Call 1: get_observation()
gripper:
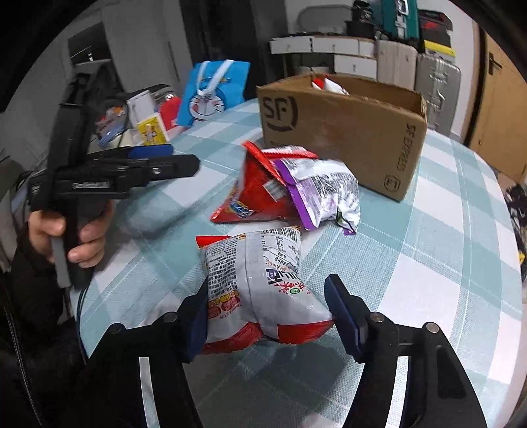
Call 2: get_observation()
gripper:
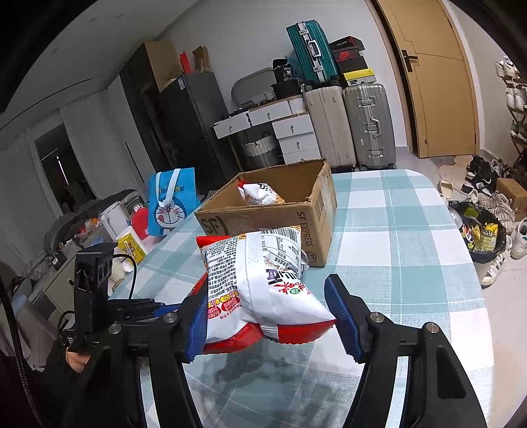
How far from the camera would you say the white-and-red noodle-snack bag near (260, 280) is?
9.7 cm

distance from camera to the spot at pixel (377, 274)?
21.1 cm

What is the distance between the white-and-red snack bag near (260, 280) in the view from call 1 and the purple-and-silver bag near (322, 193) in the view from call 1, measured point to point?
8.3 cm

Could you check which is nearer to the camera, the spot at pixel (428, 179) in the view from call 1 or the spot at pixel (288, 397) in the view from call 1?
The spot at pixel (288, 397) in the view from call 1

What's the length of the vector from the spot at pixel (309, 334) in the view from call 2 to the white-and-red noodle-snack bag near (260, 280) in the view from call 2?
3.7 cm

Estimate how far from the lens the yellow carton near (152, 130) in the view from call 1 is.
43.6 cm

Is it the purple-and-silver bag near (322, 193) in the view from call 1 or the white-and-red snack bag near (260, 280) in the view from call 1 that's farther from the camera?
The purple-and-silver bag

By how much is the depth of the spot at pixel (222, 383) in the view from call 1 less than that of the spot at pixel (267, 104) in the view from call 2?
133.3 cm

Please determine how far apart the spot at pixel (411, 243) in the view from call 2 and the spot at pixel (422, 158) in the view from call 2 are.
176.9 cm

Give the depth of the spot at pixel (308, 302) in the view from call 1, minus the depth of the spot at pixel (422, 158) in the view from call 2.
-129.2 cm

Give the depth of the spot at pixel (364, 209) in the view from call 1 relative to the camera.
18.0 cm

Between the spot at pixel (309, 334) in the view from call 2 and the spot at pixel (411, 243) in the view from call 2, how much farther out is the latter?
13.7 cm

